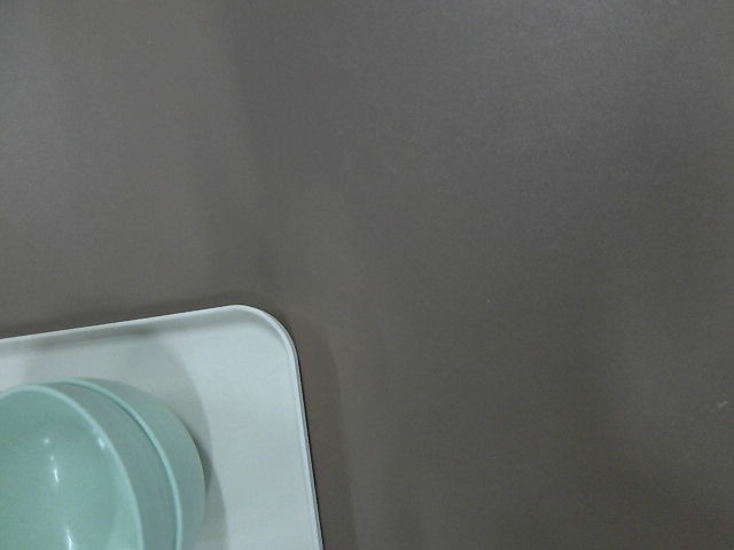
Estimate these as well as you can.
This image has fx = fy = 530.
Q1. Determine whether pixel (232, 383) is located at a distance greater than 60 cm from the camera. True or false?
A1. false

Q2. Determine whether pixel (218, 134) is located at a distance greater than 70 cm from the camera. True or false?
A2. false

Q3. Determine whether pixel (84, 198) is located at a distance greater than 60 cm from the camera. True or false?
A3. false

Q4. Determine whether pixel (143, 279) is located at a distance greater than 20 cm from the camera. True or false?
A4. true

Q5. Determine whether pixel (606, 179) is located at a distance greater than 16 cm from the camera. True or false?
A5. true

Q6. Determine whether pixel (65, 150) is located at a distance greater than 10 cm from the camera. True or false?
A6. true

